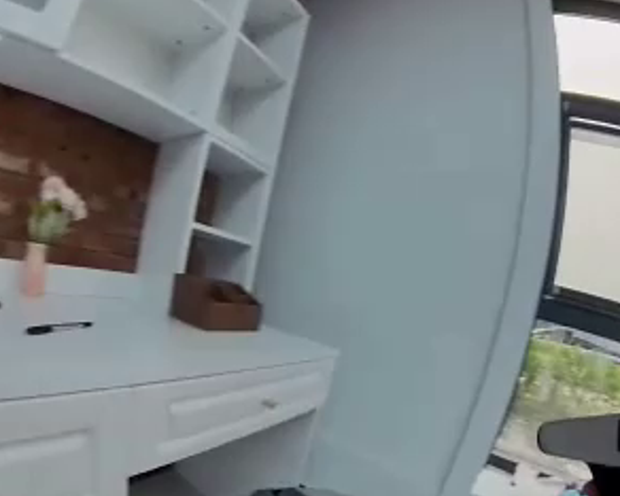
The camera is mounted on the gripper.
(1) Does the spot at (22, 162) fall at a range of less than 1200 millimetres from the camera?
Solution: yes
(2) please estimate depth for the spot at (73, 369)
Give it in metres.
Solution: 0.315 metres, roughly.
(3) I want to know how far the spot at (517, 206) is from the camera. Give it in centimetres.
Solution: It's about 100.7 centimetres away.
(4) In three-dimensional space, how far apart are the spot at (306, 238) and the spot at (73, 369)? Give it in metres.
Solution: They're about 1.092 metres apart.
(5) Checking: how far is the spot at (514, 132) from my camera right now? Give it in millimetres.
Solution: 1058 millimetres from the camera.
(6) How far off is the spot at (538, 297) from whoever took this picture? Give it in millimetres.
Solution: About 911 millimetres from the camera.
